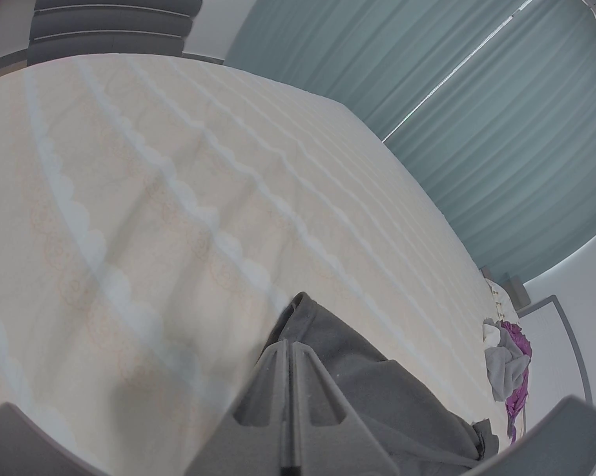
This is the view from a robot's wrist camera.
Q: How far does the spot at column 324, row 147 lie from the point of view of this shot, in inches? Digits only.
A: 15.7
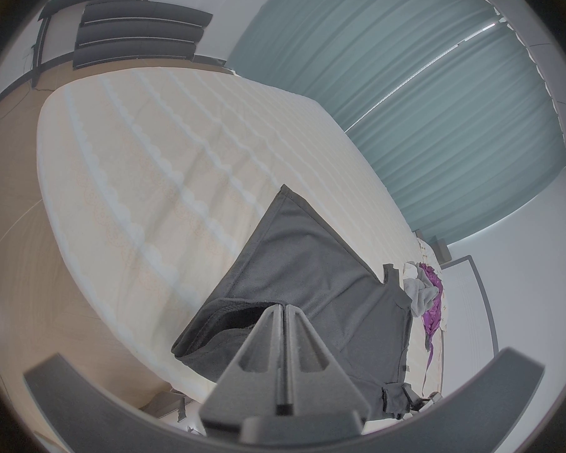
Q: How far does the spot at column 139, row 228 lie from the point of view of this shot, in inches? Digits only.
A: 5.3
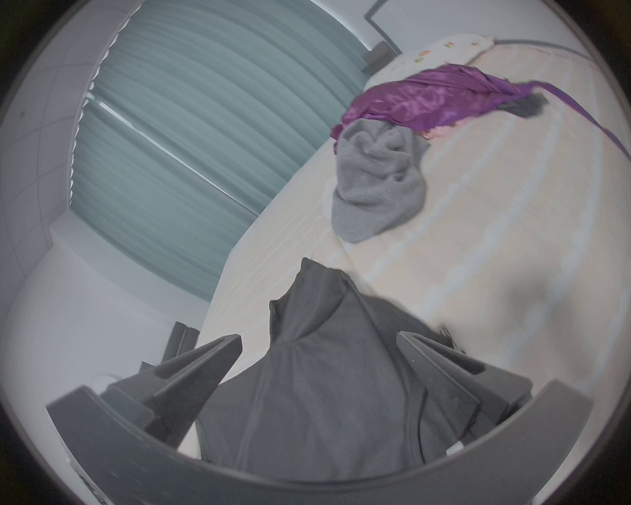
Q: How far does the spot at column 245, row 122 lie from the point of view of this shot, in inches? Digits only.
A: 43.2
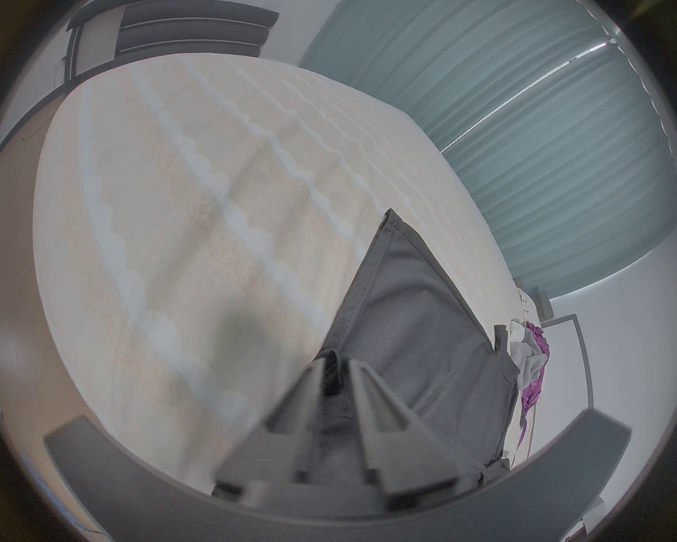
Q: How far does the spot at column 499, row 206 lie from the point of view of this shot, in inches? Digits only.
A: 44.5
